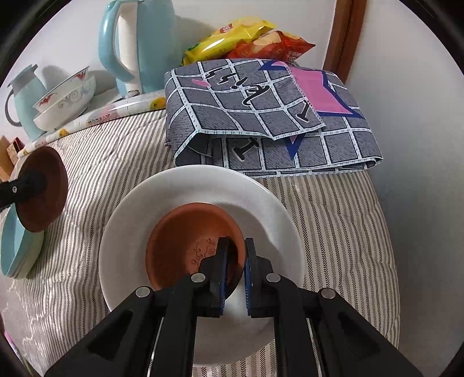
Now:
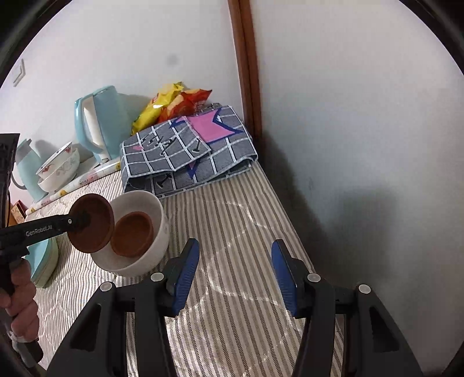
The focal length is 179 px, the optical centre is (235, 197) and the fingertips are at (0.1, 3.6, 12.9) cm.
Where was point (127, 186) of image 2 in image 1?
[186, 146]
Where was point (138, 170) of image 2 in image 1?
[213, 121]
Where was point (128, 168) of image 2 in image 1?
[192, 112]
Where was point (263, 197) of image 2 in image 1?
[377, 218]
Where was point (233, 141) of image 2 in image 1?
[354, 126]
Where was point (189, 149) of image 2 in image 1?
[291, 112]
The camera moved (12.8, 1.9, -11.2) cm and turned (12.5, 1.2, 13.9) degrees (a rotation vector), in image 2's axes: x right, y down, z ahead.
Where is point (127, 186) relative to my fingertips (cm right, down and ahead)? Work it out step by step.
In image 1: (186, 146)
Lens distortion: too large to triangulate
Depth by eye: about 26.2 cm
Right of the camera: about -18.4 cm
Down from the camera: about -1.9 cm
Offset = (right, down, depth) - fingertips = (-18.4, -1.9, 26.2) - (0.1, 3.6, 12.9) = (-18.5, -5.5, 13.3) cm
If I closed now, would that point be between the fingertips? no
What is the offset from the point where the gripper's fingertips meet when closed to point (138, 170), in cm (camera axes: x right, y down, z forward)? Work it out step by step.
In image 1: (213, 121)
Lens distortion: too large to triangulate
Depth by eye: about 25.9 cm
Right of the camera: about -16.0 cm
Down from the camera: about -4.4 cm
Offset = (right, down, depth) - fingertips = (-16.0, -4.4, 25.9) - (0.1, 3.6, 12.9) = (-16.1, -8.0, 13.0) cm
If I closed now, would that point be between the fingertips? no
